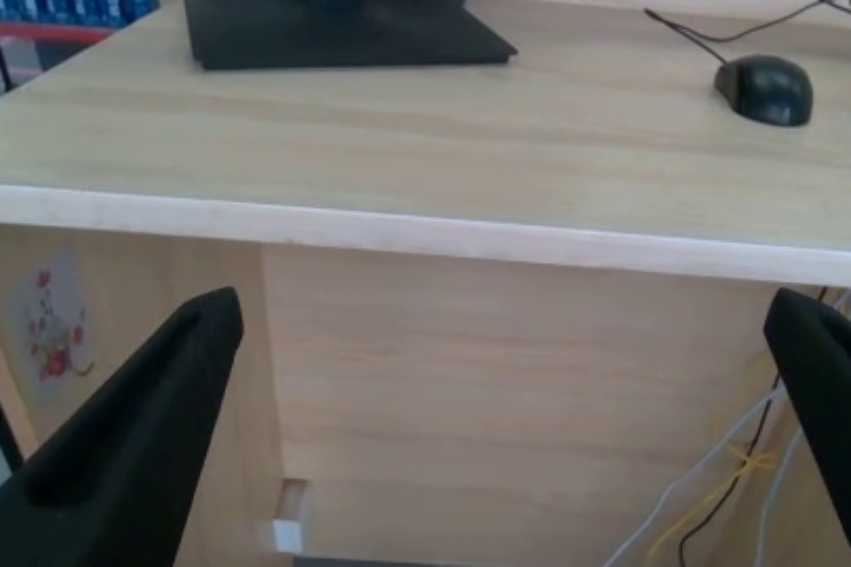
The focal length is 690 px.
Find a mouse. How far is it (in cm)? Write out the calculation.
Position in the image: (765, 89)
Edge pixels: (719, 90), (812, 90)
Span in the image = 812 - 719 = 93 px
Physical span ≈ 5.8 cm
Distance from the camera = focal length × physical span / span in the image = 690 × 5.8 / 93 = 43.0 cm
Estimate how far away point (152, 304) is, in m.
0.538
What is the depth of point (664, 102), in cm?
45.5
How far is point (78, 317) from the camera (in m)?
0.436
